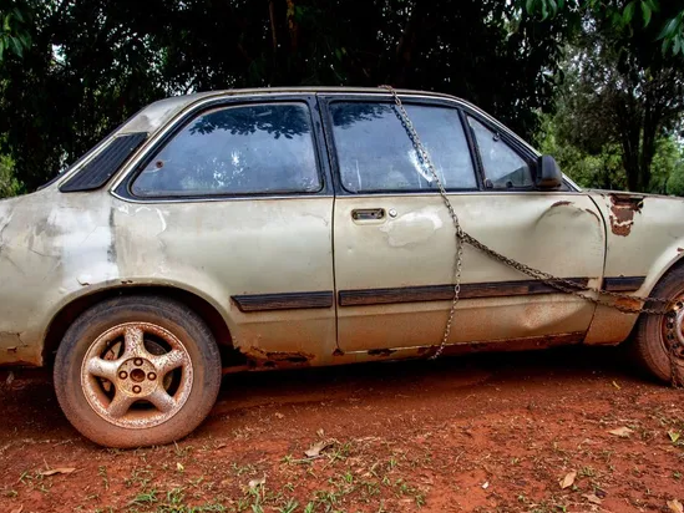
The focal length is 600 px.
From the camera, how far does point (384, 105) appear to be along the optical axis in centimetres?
339

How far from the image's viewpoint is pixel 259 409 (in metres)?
3.41

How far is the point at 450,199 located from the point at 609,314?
1.19 meters

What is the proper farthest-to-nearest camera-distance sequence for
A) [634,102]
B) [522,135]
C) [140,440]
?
[634,102] → [522,135] → [140,440]

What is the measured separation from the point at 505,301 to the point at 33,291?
2.41 m

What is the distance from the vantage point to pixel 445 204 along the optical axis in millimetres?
3233

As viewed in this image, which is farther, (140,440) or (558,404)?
(558,404)

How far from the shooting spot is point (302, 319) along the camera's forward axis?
9.99ft

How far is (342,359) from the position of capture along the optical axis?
3203 mm

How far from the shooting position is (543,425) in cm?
315

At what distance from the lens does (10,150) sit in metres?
8.05

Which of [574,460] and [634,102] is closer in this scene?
[574,460]

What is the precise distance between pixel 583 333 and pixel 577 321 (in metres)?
0.11

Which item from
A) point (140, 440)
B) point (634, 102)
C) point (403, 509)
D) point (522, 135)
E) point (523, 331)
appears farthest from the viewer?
point (634, 102)

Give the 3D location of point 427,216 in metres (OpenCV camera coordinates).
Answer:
(0.45, -0.21, 3.18)

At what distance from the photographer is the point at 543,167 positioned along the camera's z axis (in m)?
3.30

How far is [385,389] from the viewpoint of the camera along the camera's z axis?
3711 millimetres

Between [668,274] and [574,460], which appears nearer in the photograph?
[574,460]

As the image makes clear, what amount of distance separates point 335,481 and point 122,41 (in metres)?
6.00

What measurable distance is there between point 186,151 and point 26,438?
1715 millimetres

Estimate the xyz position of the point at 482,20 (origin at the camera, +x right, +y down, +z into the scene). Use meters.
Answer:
(1.65, -2.78, 7.11)

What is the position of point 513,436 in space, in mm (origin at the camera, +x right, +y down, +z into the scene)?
(855, 898, 3015)

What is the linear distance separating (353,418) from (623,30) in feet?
12.8
